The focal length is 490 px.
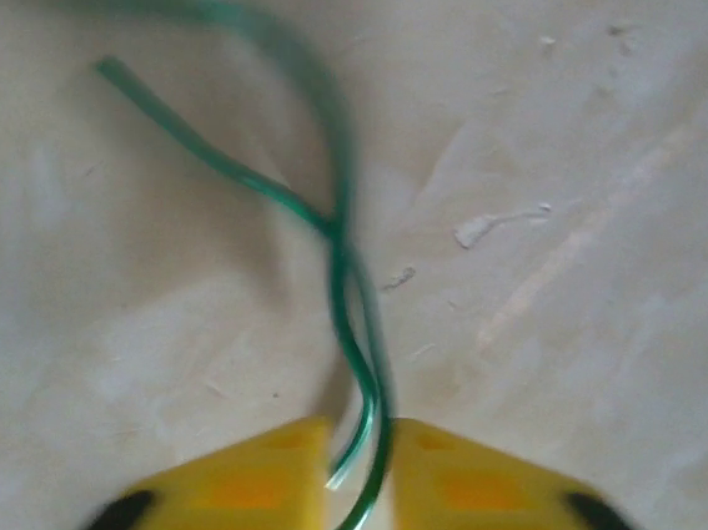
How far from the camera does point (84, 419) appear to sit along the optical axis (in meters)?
0.10

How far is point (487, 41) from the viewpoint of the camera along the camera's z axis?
0.281 ft

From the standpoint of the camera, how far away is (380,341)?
9.8cm

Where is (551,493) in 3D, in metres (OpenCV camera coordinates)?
(0.026, 0.030, 0.064)

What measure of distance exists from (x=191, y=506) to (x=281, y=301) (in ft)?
0.14

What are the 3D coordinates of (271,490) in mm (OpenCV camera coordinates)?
(-12, 33, 72)

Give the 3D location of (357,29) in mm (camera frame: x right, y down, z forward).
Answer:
(1, -41, 85)

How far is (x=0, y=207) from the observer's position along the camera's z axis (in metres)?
0.09

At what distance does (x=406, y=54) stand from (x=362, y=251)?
0.119 ft

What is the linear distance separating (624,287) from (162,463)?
0.10m

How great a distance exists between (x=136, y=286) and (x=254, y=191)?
30mm

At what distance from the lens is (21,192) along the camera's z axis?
0.09 m

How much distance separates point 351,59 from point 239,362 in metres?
0.06

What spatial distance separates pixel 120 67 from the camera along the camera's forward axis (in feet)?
0.28

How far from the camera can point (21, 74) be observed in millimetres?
85

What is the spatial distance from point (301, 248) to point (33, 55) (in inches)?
2.27

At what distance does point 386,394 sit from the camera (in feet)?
0.33

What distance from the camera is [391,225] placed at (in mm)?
93
